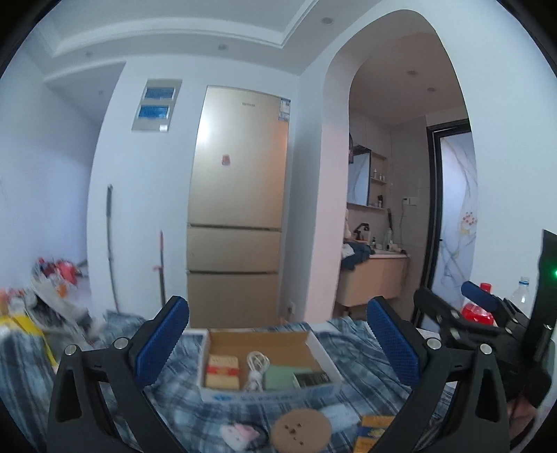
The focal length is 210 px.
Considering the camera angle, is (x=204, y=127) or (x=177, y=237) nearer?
(x=204, y=127)

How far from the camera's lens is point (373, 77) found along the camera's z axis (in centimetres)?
133.3

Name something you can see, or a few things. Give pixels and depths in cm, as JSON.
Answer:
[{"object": "open cardboard box", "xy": [264, 347], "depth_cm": 44.0}, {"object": "gold fridge", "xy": [239, 208], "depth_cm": 112.7}, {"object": "blue plaid shirt", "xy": [180, 390], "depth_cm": 26.4}]

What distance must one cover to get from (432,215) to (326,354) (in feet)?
6.422

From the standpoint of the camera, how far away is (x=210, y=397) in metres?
0.249

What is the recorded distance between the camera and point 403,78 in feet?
3.950

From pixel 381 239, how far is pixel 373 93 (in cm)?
153.5

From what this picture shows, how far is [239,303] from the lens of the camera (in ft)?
3.842

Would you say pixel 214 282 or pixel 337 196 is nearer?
pixel 214 282

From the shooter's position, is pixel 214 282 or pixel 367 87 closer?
pixel 214 282

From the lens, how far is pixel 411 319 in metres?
1.749

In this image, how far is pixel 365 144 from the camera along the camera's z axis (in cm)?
197.7

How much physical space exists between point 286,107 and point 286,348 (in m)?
1.262

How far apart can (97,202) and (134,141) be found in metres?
0.564

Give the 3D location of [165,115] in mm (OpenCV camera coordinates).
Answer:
(-899, -956, 1337)

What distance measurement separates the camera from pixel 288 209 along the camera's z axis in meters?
1.784

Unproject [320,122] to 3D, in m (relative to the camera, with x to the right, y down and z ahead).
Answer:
(0.298, -0.800, 1.347)

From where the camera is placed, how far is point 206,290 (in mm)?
1104
